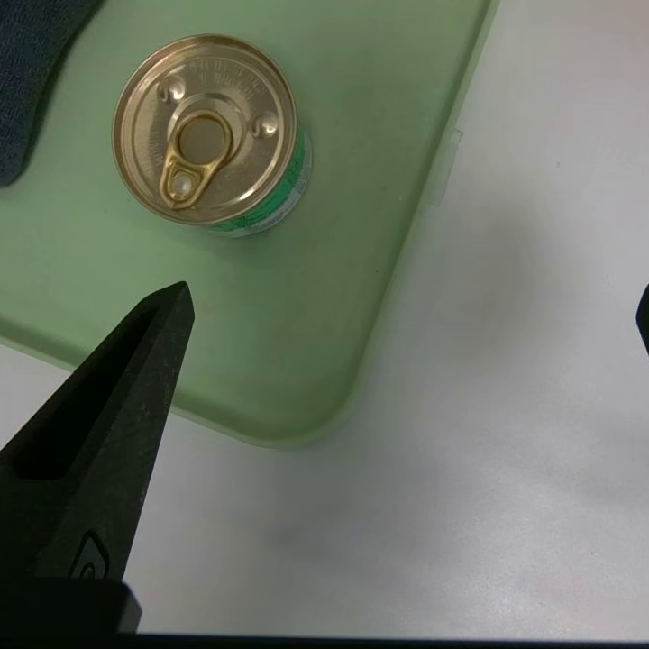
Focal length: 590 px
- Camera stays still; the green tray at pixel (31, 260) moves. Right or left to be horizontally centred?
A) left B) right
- B
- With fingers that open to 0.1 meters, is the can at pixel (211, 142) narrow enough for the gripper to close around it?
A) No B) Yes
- B
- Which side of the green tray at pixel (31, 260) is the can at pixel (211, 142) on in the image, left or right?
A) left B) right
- B
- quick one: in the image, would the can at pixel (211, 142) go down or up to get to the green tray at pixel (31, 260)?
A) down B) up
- A
